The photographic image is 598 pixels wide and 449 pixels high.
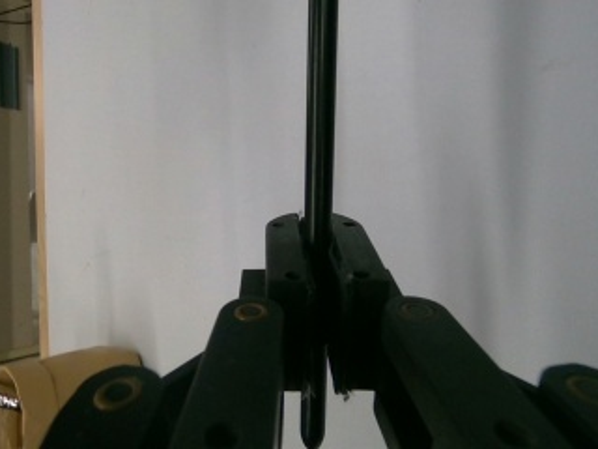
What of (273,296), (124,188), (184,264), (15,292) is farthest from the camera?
(15,292)

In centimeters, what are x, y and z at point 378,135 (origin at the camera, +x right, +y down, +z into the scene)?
(3.1, -3.5, 16.1)

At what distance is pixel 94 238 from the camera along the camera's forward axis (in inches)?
12.74

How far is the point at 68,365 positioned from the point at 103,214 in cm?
11.9

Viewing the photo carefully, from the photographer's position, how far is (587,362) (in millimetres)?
121

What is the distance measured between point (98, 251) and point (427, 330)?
0.314 metres

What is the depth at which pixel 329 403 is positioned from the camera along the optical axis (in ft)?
0.582

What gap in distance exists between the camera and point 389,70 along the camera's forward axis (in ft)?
0.517

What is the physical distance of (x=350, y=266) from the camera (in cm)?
8.0

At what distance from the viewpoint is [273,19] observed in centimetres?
19.4

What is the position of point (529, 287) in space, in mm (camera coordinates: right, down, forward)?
(71, 19, 130)

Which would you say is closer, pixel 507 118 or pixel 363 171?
pixel 507 118

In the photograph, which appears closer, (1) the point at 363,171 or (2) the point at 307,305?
(2) the point at 307,305

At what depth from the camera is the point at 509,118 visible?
0.133 metres

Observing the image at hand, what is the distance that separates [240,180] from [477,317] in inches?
5.01

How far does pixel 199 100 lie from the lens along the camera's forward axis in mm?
231

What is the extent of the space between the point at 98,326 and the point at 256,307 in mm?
306

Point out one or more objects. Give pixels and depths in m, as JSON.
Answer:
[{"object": "stick", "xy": [320, 120], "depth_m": 0.083}]
